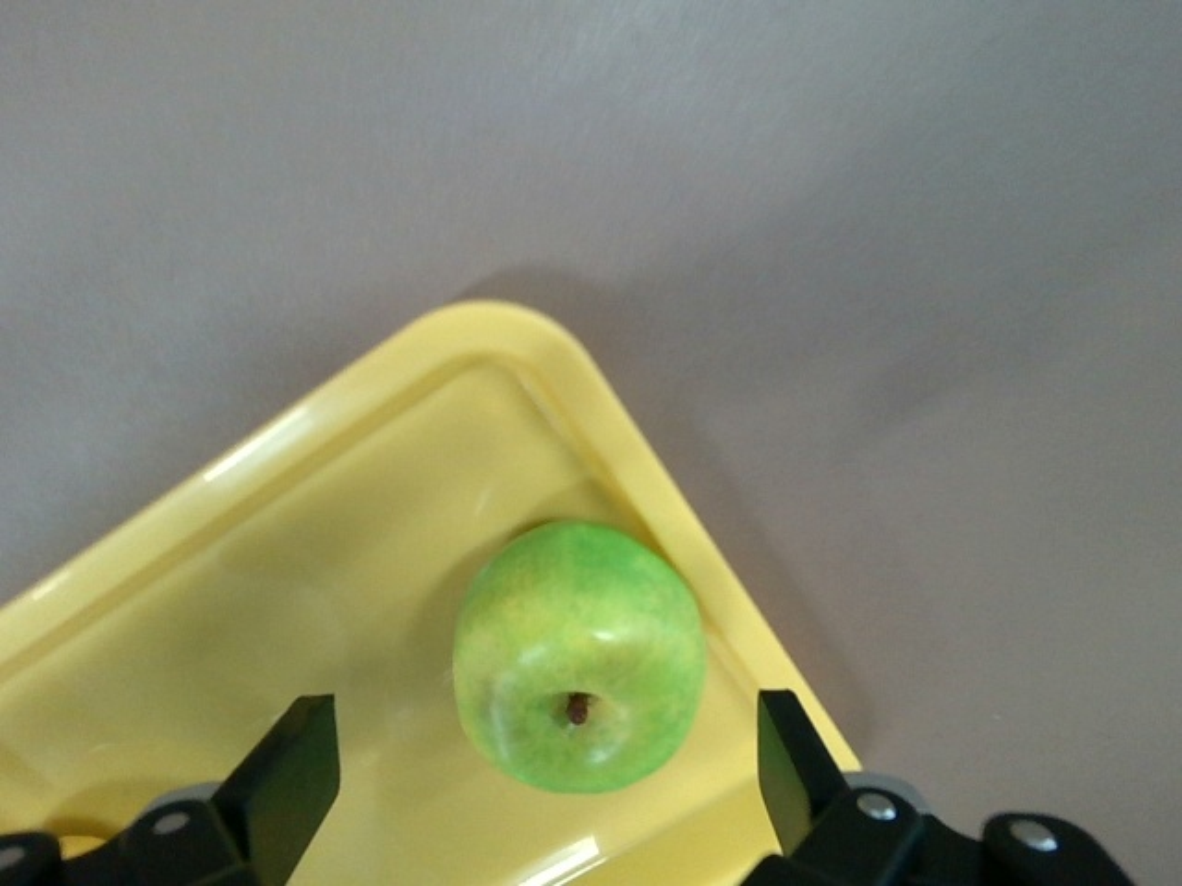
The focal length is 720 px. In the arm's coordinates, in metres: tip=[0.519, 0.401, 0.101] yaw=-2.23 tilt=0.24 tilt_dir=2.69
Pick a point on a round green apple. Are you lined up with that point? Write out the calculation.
Round green apple: pixel (580, 645)
Going straight down, the gripper lands at: (548, 610)
Gap right in the picture ≈ 0.009 m
Gap up in the picture ≈ -0.007 m
Picture right, in the arm's axes = (cos(yaw), sin(yaw)) = (cos(-2.23), sin(-2.23)) = (-0.612, -0.790)
Picture up, in the arm's axes = (-sin(yaw), cos(yaw)) = (0.790, -0.612)
Move = gap right * picture right + gap up * picture up = 0.009 * (-0.612, -0.790) + (-0.007) * (0.790, -0.612) = (-0.011, -0.003) m
New position = tip + move = (0.519, 0.401) + (-0.011, -0.003) = (0.508, 0.398) m
Distance to move = sqrt((-0.011)^2 + (-0.003)^2) = 0.011 m
Lined up (within 0.02 m)? 0.011 < 0.02, so yes
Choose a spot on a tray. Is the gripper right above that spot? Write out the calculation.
Tray: pixel (309, 563)
Going straight down, the gripper lands at: (548, 610)
Gap right in the picture ≈ -0.087 m
Gap up in the picture ≈ -0.014 m (as if seen from straight overhead; perspective puts the point's pixel above the landing spot)
Picture right, in the arm's axes = (cos(yaw), sin(yaw)) = (cos(-2.23), sin(-2.23)) = (-0.612, -0.790)
Picture up, in the arm's axes = (-sin(yaw), cos(yaw)) = (0.790, -0.612)
Move = gap right * picture right + gap up * picture up = -0.087 * (-0.612, -0.790) + (-0.014) * (0.790, -0.612) = (0.042, 0.077) m
New position = tip + move = (0.519, 0.401) + (0.042, 0.077) = (0.561, 0.478) m
Distance to move = sqrt(0.042^2 + 0.077^2) = 0.088 m
Lined up (within 0.02 m)? 0.088 >= 0.02, so no
